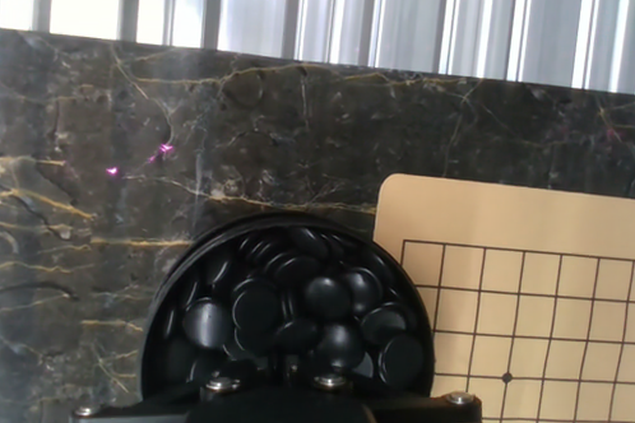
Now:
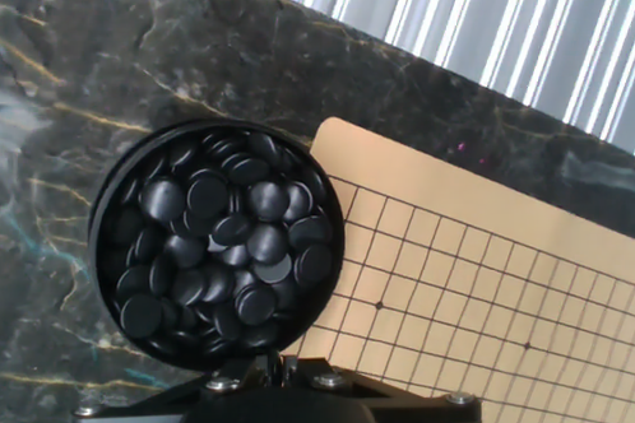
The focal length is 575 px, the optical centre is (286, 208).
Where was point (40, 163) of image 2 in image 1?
[89, 303]
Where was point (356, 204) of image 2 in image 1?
[447, 266]
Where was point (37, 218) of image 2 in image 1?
[99, 359]
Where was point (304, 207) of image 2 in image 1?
[373, 294]
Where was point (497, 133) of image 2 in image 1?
[610, 138]
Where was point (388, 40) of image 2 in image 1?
[439, 70]
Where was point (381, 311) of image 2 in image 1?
[512, 383]
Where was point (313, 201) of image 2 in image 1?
[382, 286]
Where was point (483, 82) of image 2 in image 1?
[576, 82]
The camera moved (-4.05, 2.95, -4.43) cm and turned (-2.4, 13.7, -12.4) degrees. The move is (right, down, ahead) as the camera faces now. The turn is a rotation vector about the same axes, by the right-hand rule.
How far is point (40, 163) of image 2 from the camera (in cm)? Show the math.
In image 1: (89, 303)
Lens distortion: small
Without the rotation = (89, 303) rotated by (2.4, -13.7, 12.4) degrees = (-95, 223)
Shift in x = -95 - 40 = -135 px
Pixels from centre = -95 - 286 = -381 px
Depth = (focal length × move right - pixels from centre × move ahead) / shift = (575 × (-4.05) - (-381) × (-4.43)) / (-135) = (-2328.75 - 1687.83) / (-135) = -4016.58 / (-135) = 29.8 cm
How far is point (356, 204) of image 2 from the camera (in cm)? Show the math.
In image 1: (447, 266)
Lens distortion: small
Without the rotation = (447, 266) rotated by (2.4, -13.7, 12.4) degrees = (293, 258)
Shift in x = 293 - 356 = -63 px
Pixels from centre = 293 - 286 = 7 px
Depth = (focal length × move right - pixels from centre × move ahead) / shift = (575 × (-4.05) - 7 × (-4.43)) / (-63) = (-2328.75 - (-31.01)) / (-63) = -2297.74 / (-63) = 36.5 cm
